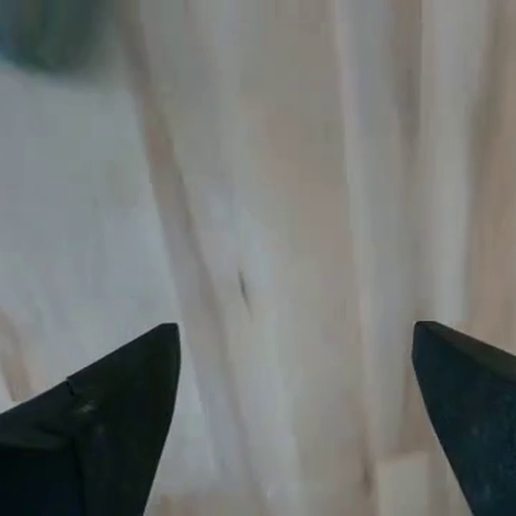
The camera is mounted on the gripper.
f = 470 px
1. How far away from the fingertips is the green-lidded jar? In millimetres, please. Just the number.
158
